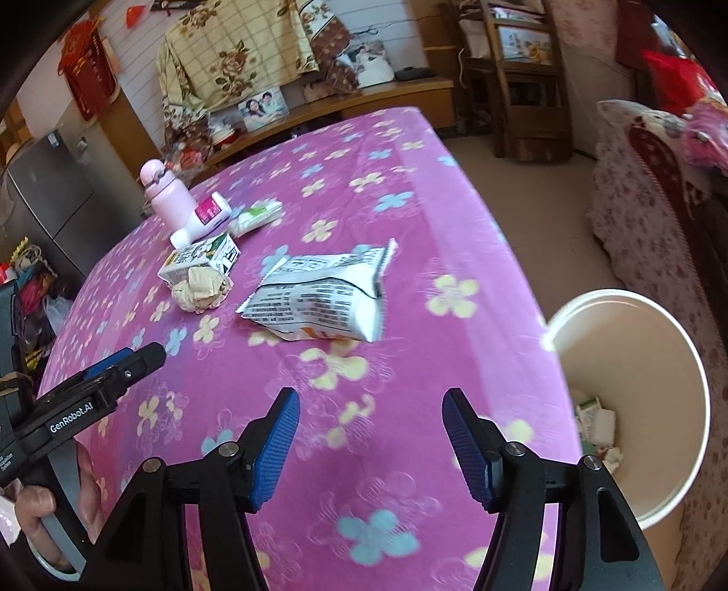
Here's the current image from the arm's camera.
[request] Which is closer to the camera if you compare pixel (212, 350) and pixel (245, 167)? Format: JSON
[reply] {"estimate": "pixel (212, 350)"}
